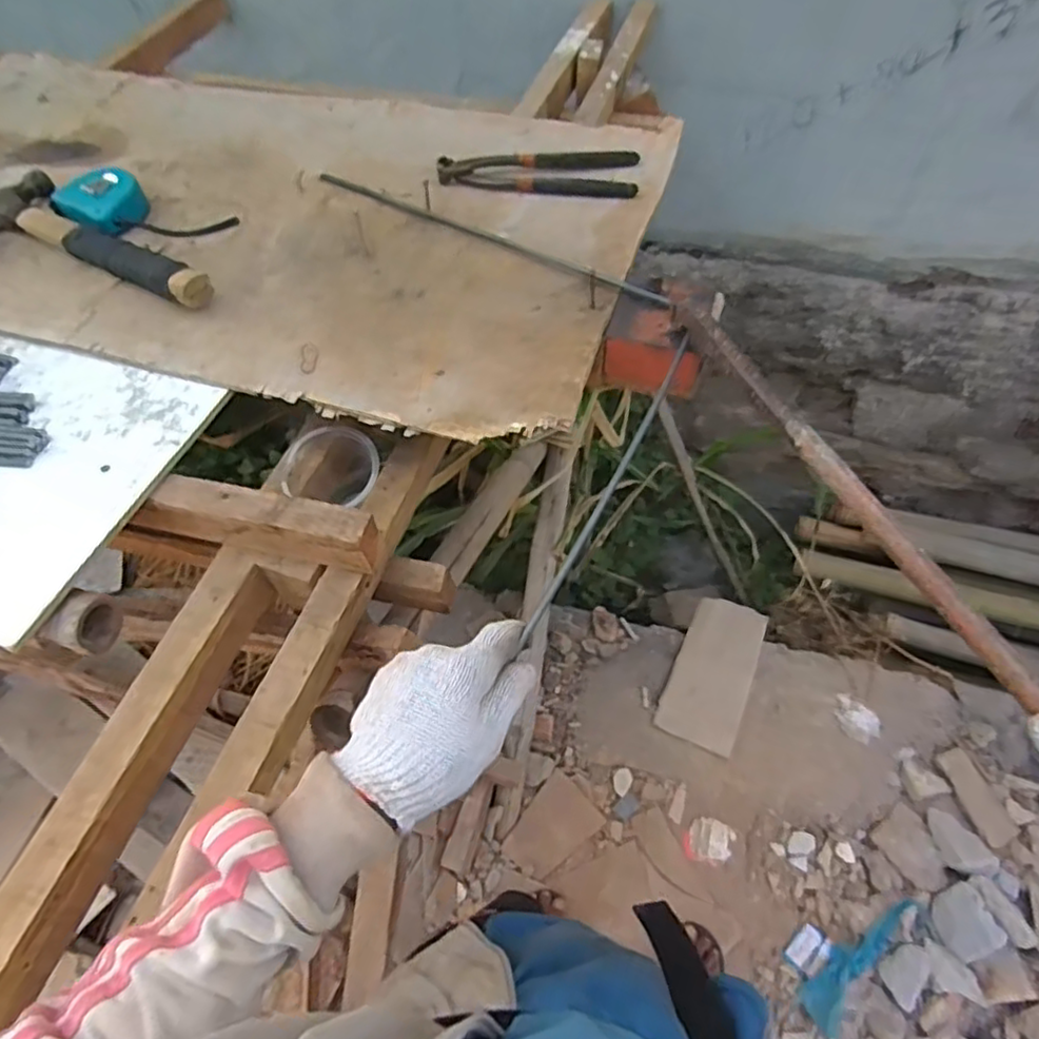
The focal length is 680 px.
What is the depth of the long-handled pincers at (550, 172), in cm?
78.8
